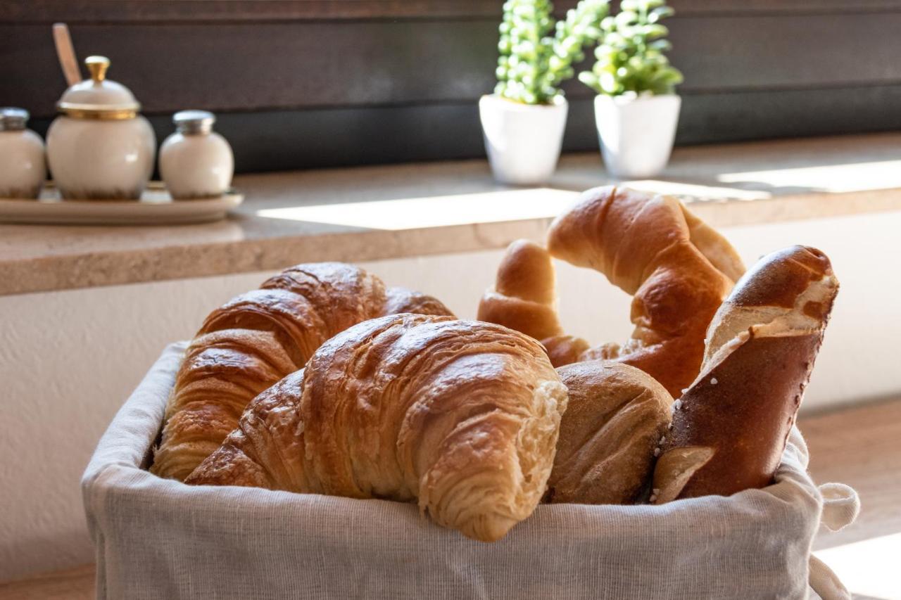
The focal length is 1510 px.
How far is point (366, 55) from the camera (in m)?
1.203
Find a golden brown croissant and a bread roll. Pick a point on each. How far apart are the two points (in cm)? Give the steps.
Golden brown croissant: pixel (408, 423), depth ≈ 55.0 cm
Bread roll: pixel (608, 434), depth ≈ 57.5 cm
Difference across the image ≈ 7.6 cm
Depth difference = 57.5 - 55.0 = 2.5 cm
Straight-line distance = √(difference across the image² + depth difference²) = √(7.6² + 2.5²) = 8.0 cm
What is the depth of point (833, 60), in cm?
140.2
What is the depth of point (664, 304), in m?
0.659
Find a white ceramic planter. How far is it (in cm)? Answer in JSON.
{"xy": [523, 138], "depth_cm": 115.2}
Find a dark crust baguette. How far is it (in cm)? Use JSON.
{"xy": [750, 379], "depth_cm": 56.2}
